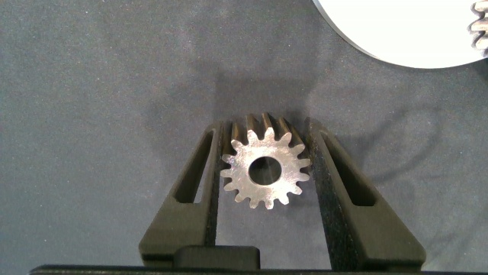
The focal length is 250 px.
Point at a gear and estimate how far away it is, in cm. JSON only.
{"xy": [267, 150], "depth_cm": 11.6}
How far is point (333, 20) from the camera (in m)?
0.11
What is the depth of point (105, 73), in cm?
11.9
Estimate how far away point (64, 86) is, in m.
0.12
